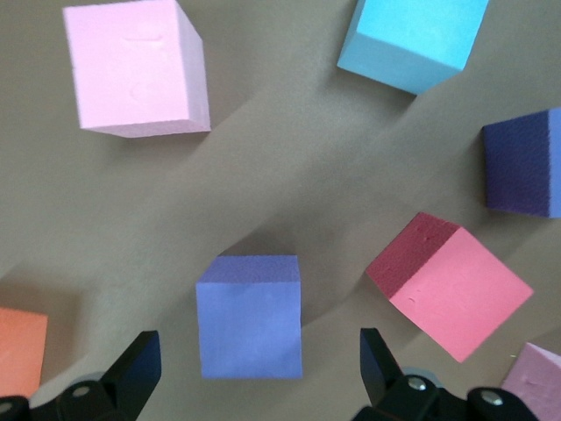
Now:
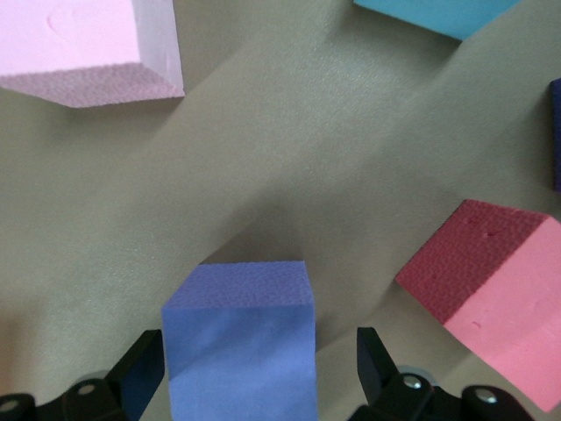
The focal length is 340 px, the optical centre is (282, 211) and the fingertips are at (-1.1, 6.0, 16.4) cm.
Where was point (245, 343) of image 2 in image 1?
[253, 309]
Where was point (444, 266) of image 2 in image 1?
[397, 261]
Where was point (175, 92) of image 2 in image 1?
[204, 129]
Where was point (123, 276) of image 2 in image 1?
[159, 263]
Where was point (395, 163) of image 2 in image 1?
[367, 184]
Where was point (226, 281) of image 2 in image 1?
[239, 267]
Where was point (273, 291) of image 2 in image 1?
[272, 274]
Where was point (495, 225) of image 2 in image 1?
[432, 232]
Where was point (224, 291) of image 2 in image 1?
[238, 274]
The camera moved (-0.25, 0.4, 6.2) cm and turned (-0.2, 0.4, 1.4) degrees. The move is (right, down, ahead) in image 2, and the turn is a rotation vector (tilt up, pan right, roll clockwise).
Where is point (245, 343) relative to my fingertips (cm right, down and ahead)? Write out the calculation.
Match in image 1: (253, 309)
Lens distortion: small
Without the rotation = (253, 309) rotated by (0.2, -0.4, -1.4) degrees = (253, 308)
Shift in y = 308 − 343 = -35 px
Pixels from centre = 308 − 211 = 97 px
Depth = (focal length × move down − pixels from centre × move ahead) / shift = (340 × 0.4 − 97 × 6.2) / (-35) = (136 − 601.4) / (-35) = -465.4 / (-35) = 13.3 cm
Right of the camera = (x − centre x) × depth / focal length = (245 − 282) × 13.3 / 340 = -1.4 cm
Down from the camera = (y − centre y) × depth / focal length = (343 − 211) × 13.3 / 340 = 5.2 cm
Offset = (right, down, depth) − fingertips = (-1.4, 5.2, 13.3) − (-1.1, 6.0, 16.4) = (-0.3, -0.8, -3.1) cm
Between the fingers? maybe
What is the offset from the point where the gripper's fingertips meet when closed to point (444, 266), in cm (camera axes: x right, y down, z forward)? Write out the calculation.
Match in image 1: (397, 261)
Lens distortion: small
Without the rotation = (397, 261) rotated by (0.2, -0.4, -1.4) degrees = (395, 257)
Shift in x = 395 − 444 = -49 px
Pixels from centre = 395 − 282 = 113 px
Depth = (focal length × move right − pixels from centre × move ahead) / shift = (340 × (-0.25) − 113 × 6.2) / (-49) = (-85 − 700.6) / (-49) = -785.6 / (-49) = 16.0 cm
Right of the camera = (x − centre x) × depth / focal length = (444 − 282) × 16.0 / 340 = 7.6 cm
Down from the camera = (y − centre y) × depth / focal length = (266 − 211) × 16.0 / 340 = 2.6 cm
Offset = (right, down, depth) − fingertips = (7.6, 2.6, 16.0) − (-1.1, 6.0, 16.4) = (8.7, -3.4, -0.4) cm
Between the fingers? no
